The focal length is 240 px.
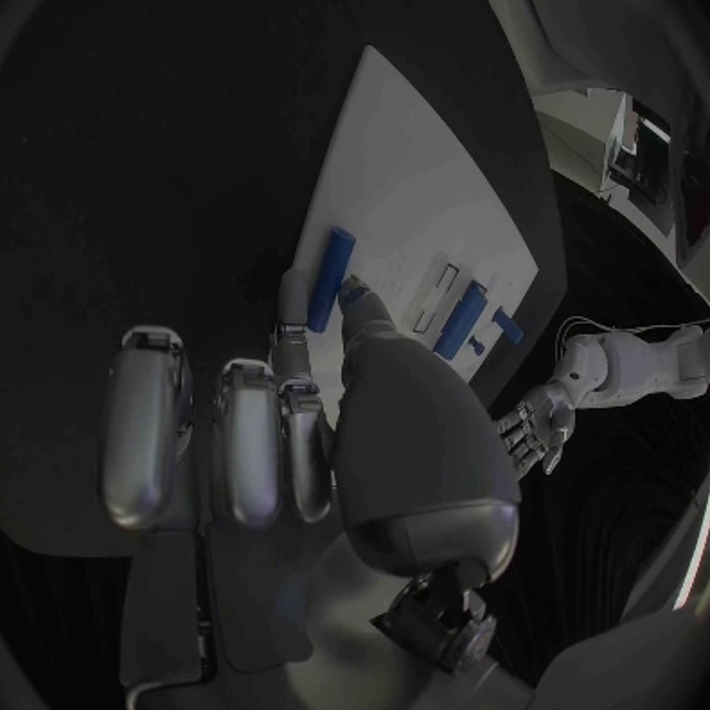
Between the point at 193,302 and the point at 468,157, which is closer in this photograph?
the point at 193,302

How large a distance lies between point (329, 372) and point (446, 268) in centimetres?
11.4

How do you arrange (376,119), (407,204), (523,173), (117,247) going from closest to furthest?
1. (117,247)
2. (376,119)
3. (407,204)
4. (523,173)

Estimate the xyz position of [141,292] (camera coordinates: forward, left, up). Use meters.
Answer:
(0.088, 0.105, 0.025)

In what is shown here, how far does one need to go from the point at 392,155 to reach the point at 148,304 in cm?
14.8

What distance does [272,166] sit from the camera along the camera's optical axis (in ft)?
0.308

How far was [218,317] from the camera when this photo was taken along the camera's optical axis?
120 millimetres

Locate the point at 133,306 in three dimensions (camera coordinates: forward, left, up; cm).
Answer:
(8.9, 11.2, 2.0)

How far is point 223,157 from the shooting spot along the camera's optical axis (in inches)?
3.17

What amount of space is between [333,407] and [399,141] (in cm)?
16.5

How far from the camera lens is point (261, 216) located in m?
0.104

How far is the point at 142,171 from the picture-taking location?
64 mm

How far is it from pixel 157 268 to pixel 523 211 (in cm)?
33.8

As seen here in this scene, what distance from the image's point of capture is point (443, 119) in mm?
121

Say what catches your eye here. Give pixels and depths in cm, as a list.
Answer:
- bar (335,274): 12.4 cm
- board (416,191): 14.0 cm

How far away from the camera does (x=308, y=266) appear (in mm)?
129

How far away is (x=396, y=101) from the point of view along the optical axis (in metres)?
0.102

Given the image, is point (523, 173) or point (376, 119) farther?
point (523, 173)
